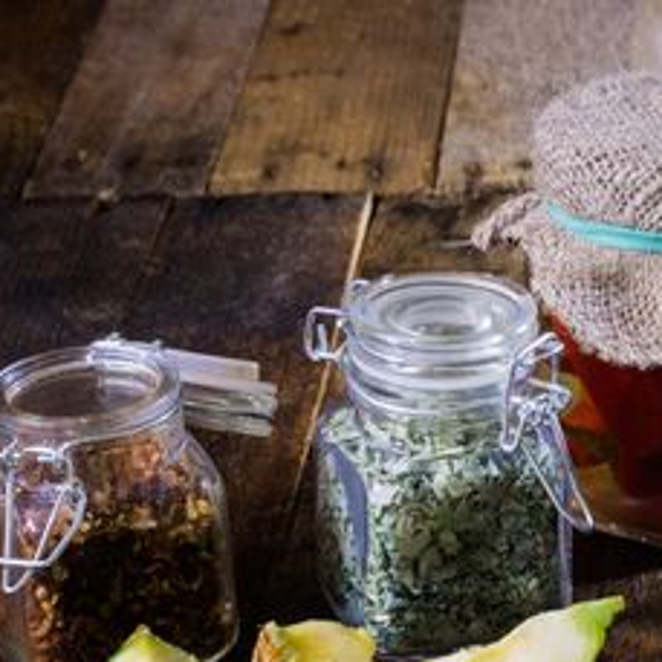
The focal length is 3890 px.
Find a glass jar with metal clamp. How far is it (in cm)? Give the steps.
Position in the image: (440, 463)
Opposite edges: (435, 276), (449, 648)
Size in the image = sqrt((449 - 435)**2 + (648 - 276)**2) = 372 px
Real size ~ 9.7 cm
Depth = focal length * real size / size in the image = 3890 * 9.7 / 372 = 101.4 cm
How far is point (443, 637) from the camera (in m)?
1.025
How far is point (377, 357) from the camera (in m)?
1.002
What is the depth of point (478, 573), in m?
1.019
